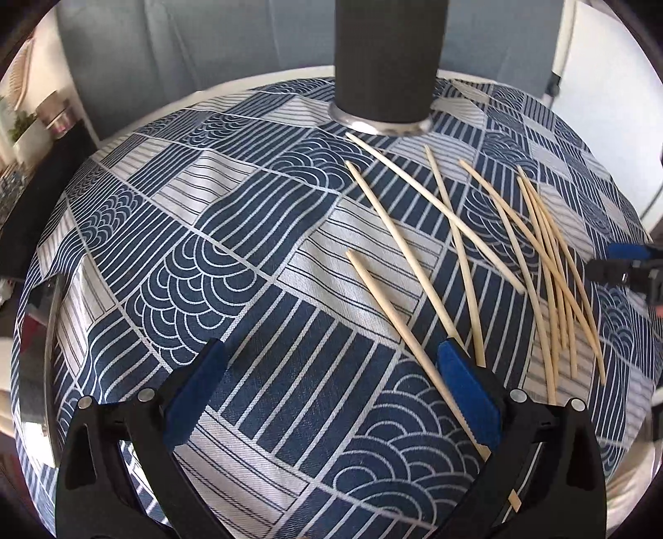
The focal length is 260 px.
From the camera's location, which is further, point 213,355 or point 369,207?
point 369,207

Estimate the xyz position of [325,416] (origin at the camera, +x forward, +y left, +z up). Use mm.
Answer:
(98, 2, -63)

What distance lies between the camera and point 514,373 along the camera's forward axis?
103 millimetres

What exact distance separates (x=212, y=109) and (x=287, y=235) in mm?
264

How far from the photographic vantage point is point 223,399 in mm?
101

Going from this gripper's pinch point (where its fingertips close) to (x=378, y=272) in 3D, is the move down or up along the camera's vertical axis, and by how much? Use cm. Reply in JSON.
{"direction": "up", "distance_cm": 3.4}

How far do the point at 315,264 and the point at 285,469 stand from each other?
105mm

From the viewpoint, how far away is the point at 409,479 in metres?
0.080

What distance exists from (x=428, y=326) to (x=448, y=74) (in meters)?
0.573

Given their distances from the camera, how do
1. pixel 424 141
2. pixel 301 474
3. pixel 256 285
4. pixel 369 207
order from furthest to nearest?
pixel 424 141 → pixel 369 207 → pixel 256 285 → pixel 301 474

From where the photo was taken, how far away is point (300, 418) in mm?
98

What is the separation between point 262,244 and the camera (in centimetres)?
14.7

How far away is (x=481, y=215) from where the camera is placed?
160mm

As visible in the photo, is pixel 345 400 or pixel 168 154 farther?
pixel 168 154

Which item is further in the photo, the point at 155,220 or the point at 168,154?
the point at 168,154

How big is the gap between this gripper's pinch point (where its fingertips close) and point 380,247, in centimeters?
5.7

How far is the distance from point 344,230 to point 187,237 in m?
0.104

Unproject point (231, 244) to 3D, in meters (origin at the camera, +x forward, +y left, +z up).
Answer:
(0.146, 0.060, 0.015)

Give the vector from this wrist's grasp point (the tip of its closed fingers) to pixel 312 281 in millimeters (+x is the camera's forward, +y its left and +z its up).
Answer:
(3, 9, 29)

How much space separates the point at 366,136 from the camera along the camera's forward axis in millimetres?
213

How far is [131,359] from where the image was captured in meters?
0.104

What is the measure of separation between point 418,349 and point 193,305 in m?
0.119

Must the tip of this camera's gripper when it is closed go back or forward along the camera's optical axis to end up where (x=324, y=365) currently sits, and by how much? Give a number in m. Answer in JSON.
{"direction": "back", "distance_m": 0.020}

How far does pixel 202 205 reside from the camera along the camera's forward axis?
0.541 feet

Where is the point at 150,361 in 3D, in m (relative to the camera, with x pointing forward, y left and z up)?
(0.107, 0.097, -0.050)

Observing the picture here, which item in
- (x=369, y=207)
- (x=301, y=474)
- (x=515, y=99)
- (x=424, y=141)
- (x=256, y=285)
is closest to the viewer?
(x=301, y=474)

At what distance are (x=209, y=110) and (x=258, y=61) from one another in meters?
0.159
